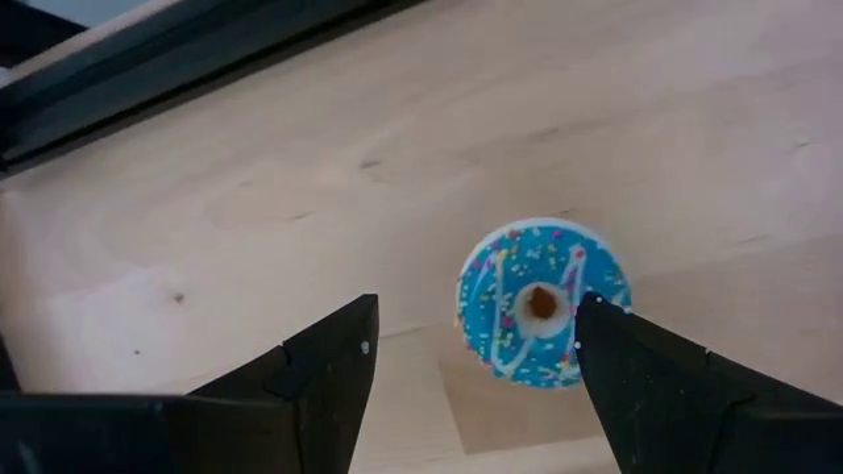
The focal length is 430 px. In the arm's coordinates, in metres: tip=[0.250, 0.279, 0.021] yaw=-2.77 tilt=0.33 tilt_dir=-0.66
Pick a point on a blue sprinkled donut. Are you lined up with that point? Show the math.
Blue sprinkled donut: pixel (543, 303)
Going straight down, the gripper lands at: (467, 308)
Offset right in the image ≈ 0.020 m
Offset up in the image ≈ 0.003 m
Image right, in the arm's axes = (cos(yaw), sin(yaw)) = (cos(-2.77), sin(-2.77)) = (-0.932, -0.363)
Image up, in the arm's axes = (-sin(yaw), cos(yaw)) = (0.363, -0.932)
Move = offset right × image right + offset up × image up = 0.020 × (-0.932, -0.363) + 0.003 × (0.363, -0.932) = (-0.018, -0.010) m
Goal = tip + move = (0.250, 0.279) + (-0.018, -0.010) = (0.232, 0.269) m
Length of the move = √((-0.018)² + (-0.010)²) = 0.021 m
Lined up (within 0.02 m)? 0.021 ≥ 0.02, so no
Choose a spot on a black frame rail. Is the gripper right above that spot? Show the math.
Black frame rail: pixel (199, 66)
Going straight down, the gripper lands at: (467, 308)
Offset right in the image ≈ -0.086 m
Offset up in the image ≈ 0.074 m
Image right, in the arm's axes = (cos(yaw), sin(yaw)) = (cos(-2.77), sin(-2.77)) = (-0.932, -0.363)
Image up, in the arm's axes = (-sin(yaw), cos(yaw)) = (0.363, -0.932)
Move = offset right × image right + offset up × image up = -0.086 × (-0.932, -0.363) + 0.074 × (0.363, -0.932) = (0.107, -0.038) m
Goal = tip + move = (0.250, 0.279) + (0.107, -0.038) = (0.357, 0.241) m
Length of the move = √(0.107² + (-0.038)²) = 0.114 m
Lined up (within 0.02 m)? 0.114 ≥ 0.02, so no
